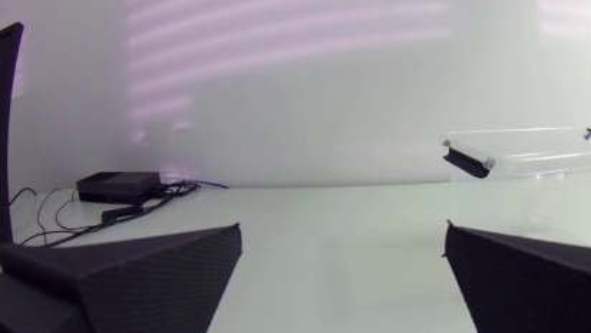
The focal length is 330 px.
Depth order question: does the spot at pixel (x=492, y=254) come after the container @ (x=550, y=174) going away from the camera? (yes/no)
no
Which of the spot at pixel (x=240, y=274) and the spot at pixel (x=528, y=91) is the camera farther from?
the spot at pixel (x=528, y=91)
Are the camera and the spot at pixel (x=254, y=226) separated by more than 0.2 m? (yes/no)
yes
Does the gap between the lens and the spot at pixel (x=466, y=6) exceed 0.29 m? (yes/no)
yes
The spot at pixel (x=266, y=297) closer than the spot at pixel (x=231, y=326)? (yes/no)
no
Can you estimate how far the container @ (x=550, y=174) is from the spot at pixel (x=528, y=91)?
0.588 m
